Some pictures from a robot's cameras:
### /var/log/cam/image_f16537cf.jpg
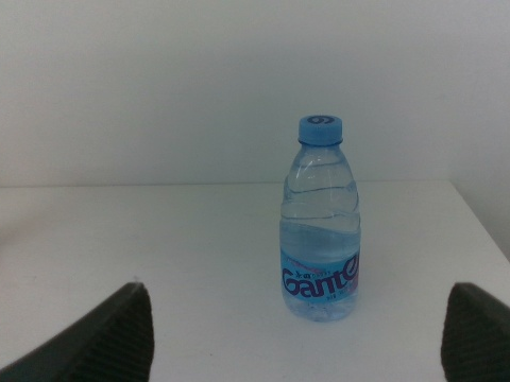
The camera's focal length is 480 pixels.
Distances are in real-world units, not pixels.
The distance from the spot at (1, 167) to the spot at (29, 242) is 19 cm.
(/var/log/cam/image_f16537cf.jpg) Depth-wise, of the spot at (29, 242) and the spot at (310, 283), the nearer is the spot at (310, 283).
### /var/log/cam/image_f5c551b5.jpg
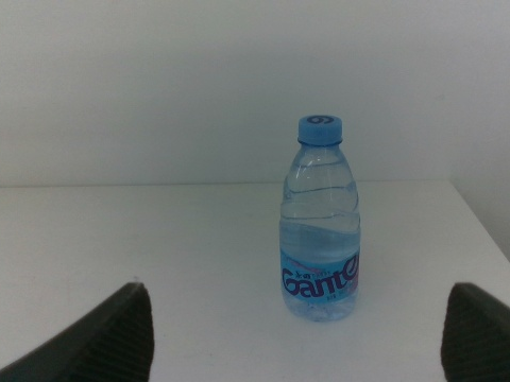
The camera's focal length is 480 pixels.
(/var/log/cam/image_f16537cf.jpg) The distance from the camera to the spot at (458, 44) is 57 cm.
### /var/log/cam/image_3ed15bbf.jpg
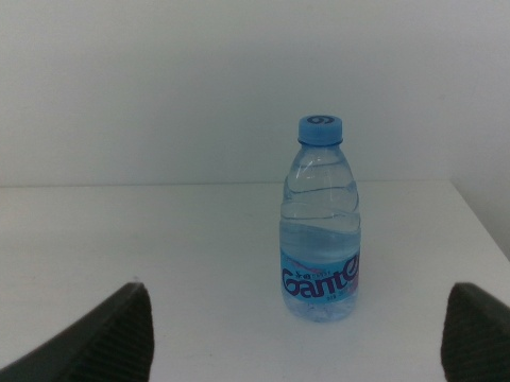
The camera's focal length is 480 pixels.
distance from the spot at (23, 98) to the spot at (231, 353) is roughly 45 cm
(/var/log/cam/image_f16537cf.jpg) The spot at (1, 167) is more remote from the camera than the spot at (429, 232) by 15 cm.
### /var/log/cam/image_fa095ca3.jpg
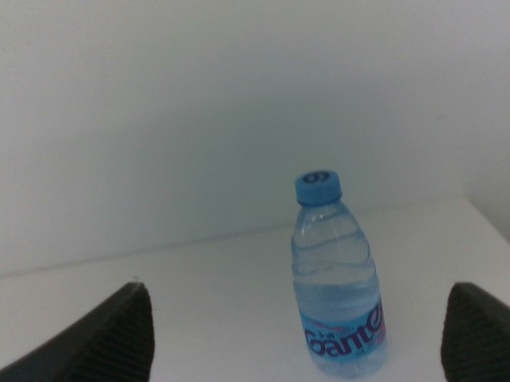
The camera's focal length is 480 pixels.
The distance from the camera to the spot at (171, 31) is 55 cm.
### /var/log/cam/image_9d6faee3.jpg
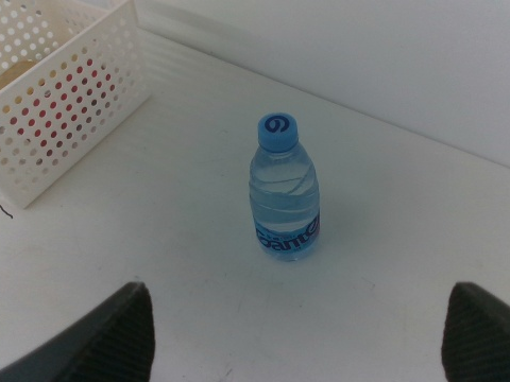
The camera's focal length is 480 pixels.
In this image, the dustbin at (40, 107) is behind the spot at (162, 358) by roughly 7 cm.
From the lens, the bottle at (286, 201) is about 41 cm away.
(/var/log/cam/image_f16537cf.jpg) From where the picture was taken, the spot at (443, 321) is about 39 cm away.
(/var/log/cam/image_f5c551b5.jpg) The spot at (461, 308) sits 11 cm from the camera.
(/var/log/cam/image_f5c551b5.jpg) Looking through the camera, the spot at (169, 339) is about 38 cm away.
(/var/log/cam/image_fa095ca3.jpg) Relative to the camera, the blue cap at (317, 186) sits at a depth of 32 cm.
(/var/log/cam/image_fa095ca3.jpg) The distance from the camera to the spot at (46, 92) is 58 cm.
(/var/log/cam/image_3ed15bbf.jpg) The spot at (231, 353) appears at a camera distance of 36 cm.
